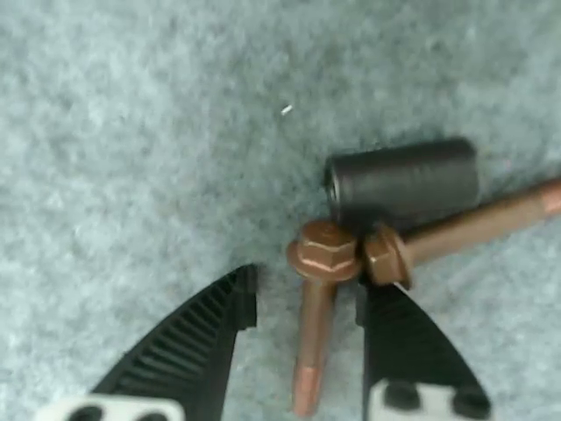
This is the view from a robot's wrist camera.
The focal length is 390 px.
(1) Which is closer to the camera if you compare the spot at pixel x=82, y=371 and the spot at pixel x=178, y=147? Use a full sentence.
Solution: Weighing the spot at pixel x=82, y=371 against the spot at pixel x=178, y=147 for camera distance, the nearer is the spot at pixel x=178, y=147.
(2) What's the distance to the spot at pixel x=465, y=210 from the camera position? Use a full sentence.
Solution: The spot at pixel x=465, y=210 is at a depth of 4.2 inches.
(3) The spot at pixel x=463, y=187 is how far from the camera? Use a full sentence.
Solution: Judging by eye, the spot at pixel x=463, y=187 is 3.6 inches from the camera.
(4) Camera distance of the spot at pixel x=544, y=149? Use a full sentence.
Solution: The spot at pixel x=544, y=149 appears at a camera distance of 4.1 inches.
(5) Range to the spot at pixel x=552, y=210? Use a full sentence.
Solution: The photo places the spot at pixel x=552, y=210 at a depth of 4.1 inches.
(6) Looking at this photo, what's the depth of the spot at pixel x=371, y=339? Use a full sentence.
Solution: From the lens, the spot at pixel x=371, y=339 is about 3.5 inches away.
